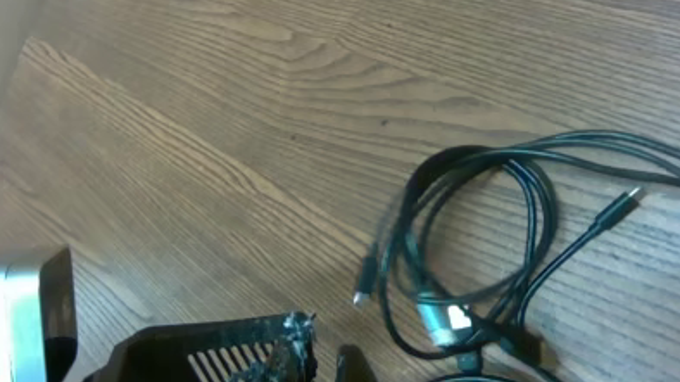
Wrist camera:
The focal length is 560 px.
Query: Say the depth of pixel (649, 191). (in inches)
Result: Depth: 12.4 in.
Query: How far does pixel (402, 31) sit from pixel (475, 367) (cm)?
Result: Looks like 24.2 cm.
